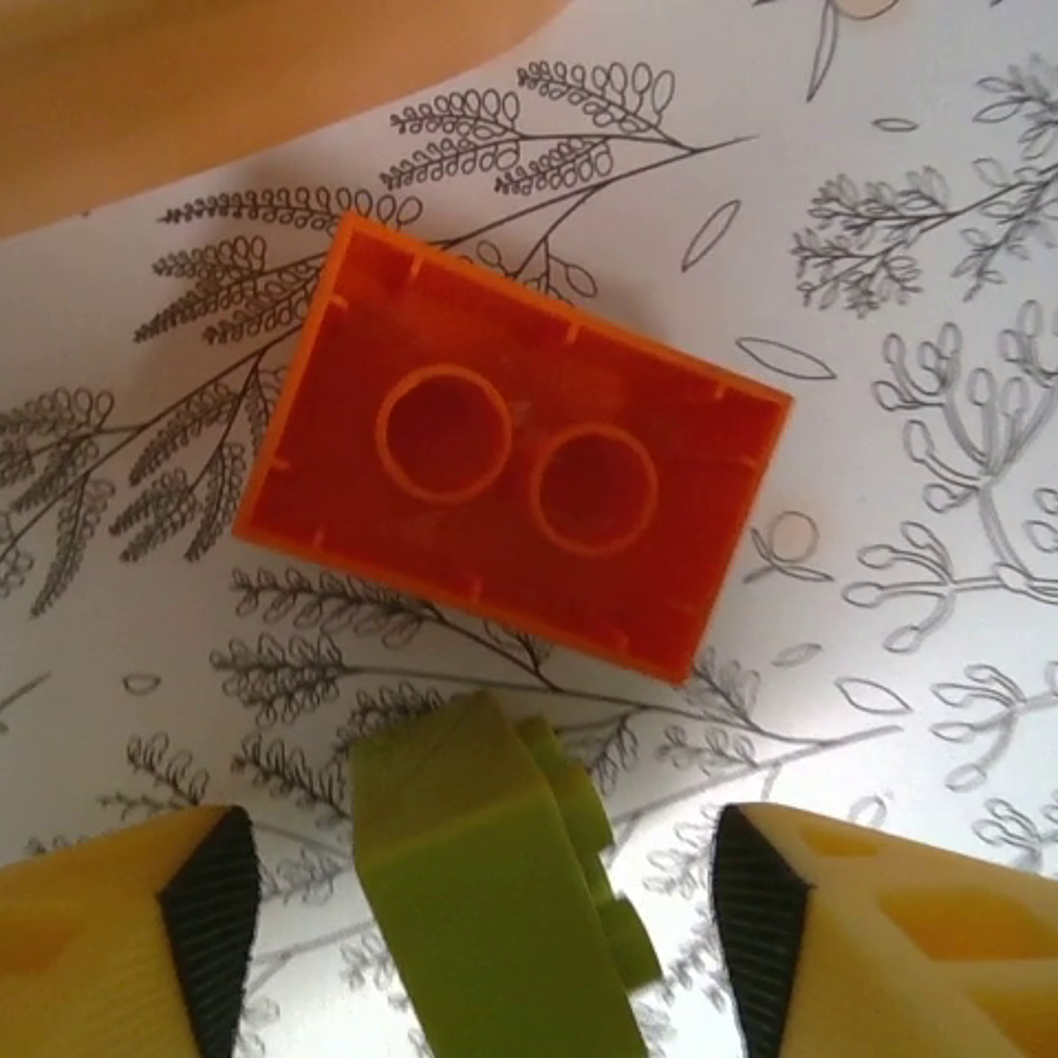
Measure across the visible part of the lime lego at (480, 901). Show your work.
Actual size ≈ 2.3 cm
Endpoints: (384, 936), (600, 859)
Apparent size = sqrt((600 - 384)^2 + (936 - 859)^2) = 229 px
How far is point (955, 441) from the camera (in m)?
0.11
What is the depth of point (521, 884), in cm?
7.8
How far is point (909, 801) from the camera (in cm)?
11.9
